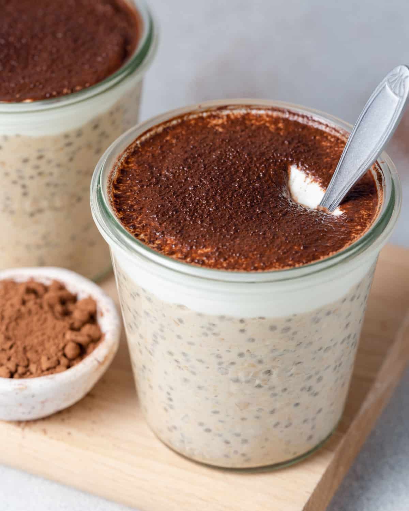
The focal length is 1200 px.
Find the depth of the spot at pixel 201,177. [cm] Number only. 35.7
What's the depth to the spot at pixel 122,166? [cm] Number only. 36.4
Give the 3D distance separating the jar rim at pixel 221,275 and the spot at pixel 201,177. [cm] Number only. 4.5
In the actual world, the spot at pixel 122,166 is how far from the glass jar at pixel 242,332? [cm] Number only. 6.6
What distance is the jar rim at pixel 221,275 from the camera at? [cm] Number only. 32.2
